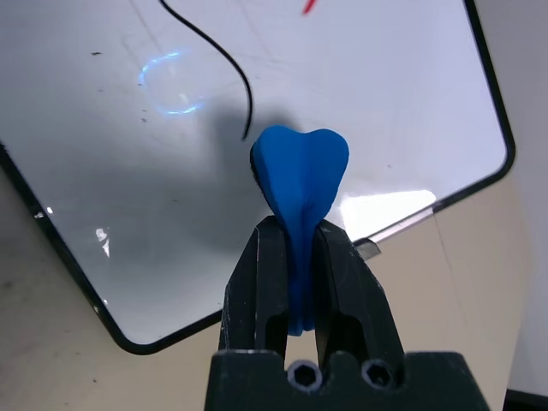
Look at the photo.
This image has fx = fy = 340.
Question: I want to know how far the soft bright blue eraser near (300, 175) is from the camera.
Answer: The distance from the camera to the soft bright blue eraser near (300, 175) comes out to 0.116m.

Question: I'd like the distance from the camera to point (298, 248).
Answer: Point (298, 248) has a depth from the camera of 0.116m.

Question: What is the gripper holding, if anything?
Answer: It is holding a soft-looking blue object between its fingers.

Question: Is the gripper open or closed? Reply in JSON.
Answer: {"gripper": "closed"}

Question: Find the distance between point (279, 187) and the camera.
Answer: Point (279, 187) lies at roughly 0.113m from the camera.

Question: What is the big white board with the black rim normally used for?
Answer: It is normally used for writing or drawing on with markers that can be wiped off.

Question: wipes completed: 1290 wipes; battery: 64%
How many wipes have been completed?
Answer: 1290 wipes have been completed.

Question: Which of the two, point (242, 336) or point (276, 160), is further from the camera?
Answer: When point (242, 336) and point (276, 160) are compared by camera distance, the farther is point (276, 160).

